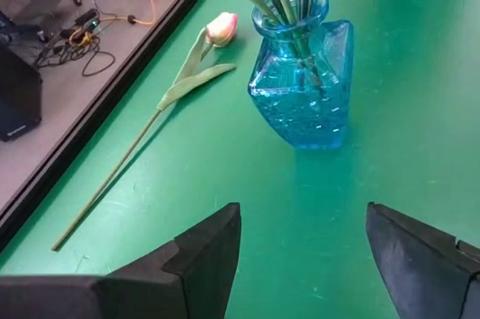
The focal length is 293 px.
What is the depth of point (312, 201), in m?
0.242
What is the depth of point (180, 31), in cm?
42.5
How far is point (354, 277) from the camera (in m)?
0.205
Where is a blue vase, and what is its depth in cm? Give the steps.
Pixel: (302, 86)
Opposite edges: (253, 71), (351, 76)
Size in the image = √((351 − 253)² + (76 − 71)²) = 98 px
Actual size ≈ 6.6 cm
Distance = focal length × actual size / size in the image = 293 × 6.6 / 98 = 19.7 cm
